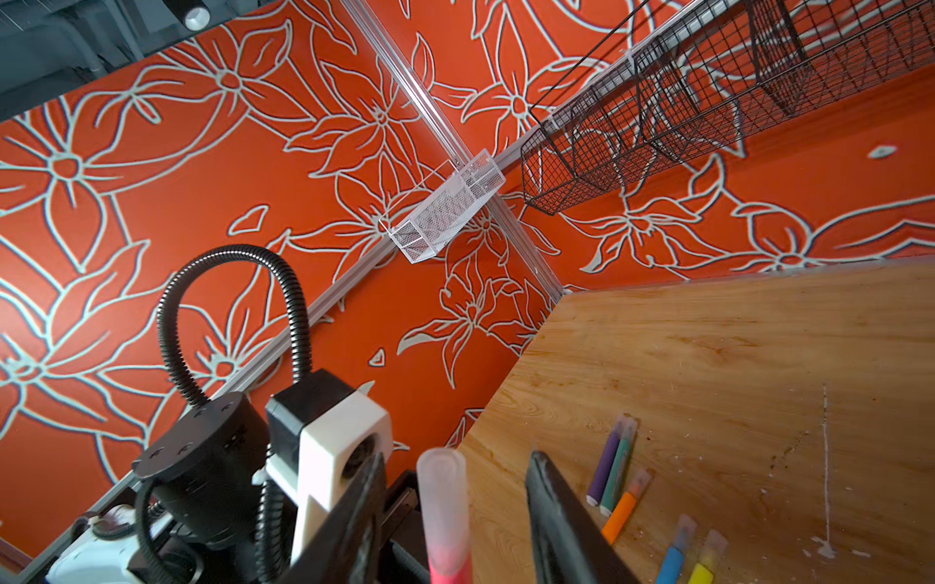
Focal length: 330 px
The axial distance from the jaws to the yellow pen at 716,542 is twelve centimetres.
The axial distance from the jaws to the orange pen at 615,528 is seventeen centimetres.
The axial distance from the jaws to the blue pen at 683,536 is fourteen centimetres.
Lining the jaws up with the blue pen at 683,536 requires a translation of twenty-five centimetres right and thirty centimetres down.
In the gripper's frame, the yellow pen at 716,542 sits relative to its pointing line, up or down, at twenty-eight centimetres down.
On the wrist cam picture, the orange pen at 615,528 is away from where the fingers aim, vertically, by thirty-four centimetres down.
